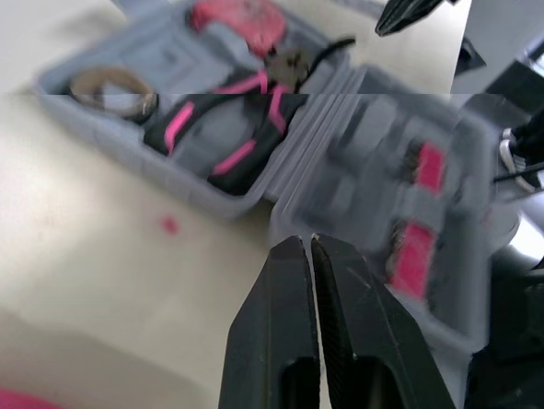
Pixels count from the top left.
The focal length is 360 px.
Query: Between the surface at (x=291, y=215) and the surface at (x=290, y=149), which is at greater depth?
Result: the surface at (x=290, y=149)
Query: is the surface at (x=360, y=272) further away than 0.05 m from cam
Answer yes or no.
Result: yes
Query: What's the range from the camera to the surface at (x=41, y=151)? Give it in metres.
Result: 0.164 m
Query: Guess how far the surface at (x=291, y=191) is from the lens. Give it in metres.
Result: 0.177 m
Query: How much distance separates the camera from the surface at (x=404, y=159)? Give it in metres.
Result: 0.231 m
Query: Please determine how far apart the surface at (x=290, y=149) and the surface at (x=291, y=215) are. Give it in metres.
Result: 0.043 m
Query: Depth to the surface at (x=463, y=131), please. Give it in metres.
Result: 0.262 m
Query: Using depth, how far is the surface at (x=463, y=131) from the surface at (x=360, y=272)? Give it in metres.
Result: 0.234 m
